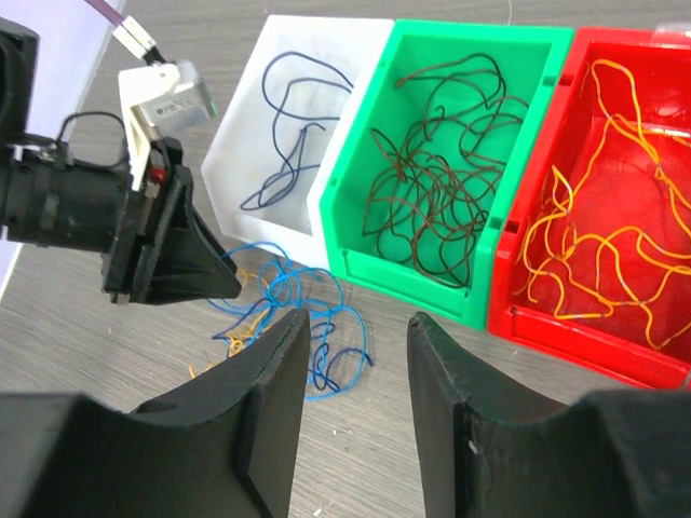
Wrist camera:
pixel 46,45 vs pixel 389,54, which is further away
Pixel 46,45.
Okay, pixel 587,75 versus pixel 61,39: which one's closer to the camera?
Pixel 587,75.
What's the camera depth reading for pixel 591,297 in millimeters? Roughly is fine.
About 289 mm.
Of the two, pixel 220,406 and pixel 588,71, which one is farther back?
Pixel 588,71.
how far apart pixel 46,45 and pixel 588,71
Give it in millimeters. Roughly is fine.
About 730 mm.
